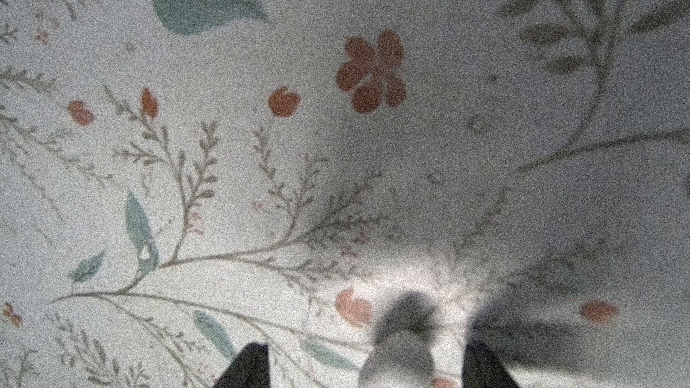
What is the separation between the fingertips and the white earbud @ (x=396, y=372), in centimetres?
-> 0.7 cm.
